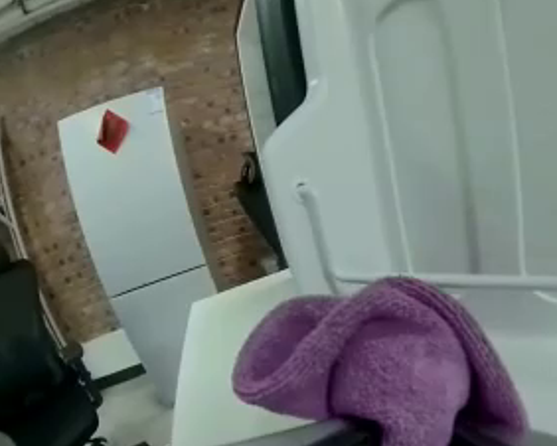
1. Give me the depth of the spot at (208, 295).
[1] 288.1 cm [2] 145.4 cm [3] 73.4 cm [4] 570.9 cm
2
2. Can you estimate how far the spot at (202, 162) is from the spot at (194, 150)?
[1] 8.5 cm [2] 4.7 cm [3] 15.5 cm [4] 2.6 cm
1
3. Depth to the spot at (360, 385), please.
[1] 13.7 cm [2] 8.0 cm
2
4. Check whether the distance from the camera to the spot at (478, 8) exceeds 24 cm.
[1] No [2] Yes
1
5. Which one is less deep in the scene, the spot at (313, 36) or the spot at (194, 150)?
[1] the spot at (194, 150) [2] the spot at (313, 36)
2
